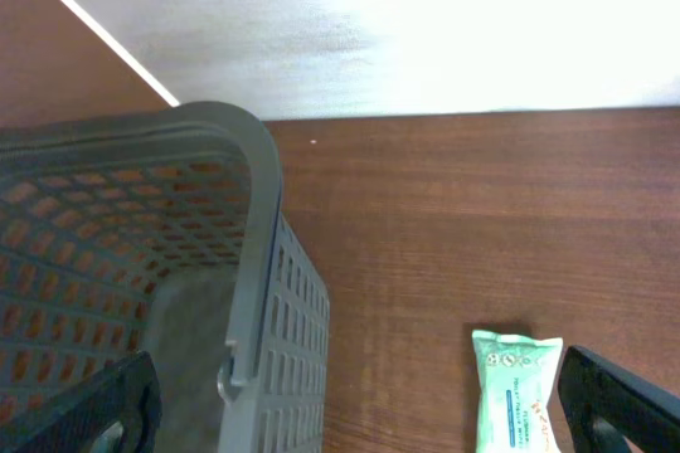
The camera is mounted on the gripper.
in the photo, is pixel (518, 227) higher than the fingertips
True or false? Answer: True.
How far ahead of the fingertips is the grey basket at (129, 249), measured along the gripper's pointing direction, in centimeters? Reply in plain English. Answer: The forward offset of the grey basket at (129, 249) from the gripper's fingertips along the approach axis is 32.9 cm.
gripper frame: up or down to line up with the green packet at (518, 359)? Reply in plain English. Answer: To aim directly at the green packet at (518, 359), the end effector must shift, in its own frame, down.
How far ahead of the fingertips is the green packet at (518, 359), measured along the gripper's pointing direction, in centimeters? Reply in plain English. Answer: The forward offset of the green packet at (518, 359) from the gripper's fingertips along the approach axis is 22.9 cm.
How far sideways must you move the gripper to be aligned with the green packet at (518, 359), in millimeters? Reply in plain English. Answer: The left-right offset of the green packet at (518, 359) with respect to the end effector is 152 mm right.
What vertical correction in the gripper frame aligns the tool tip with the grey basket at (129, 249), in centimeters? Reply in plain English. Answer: The gripper's vertical error to the grey basket at (129, 249), expressed in its own frame, is 15.2 cm down.
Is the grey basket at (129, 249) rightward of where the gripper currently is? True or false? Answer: False.
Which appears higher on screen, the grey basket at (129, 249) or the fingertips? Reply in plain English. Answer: In the image, the grey basket at (129, 249) appears higher than the fingertips.
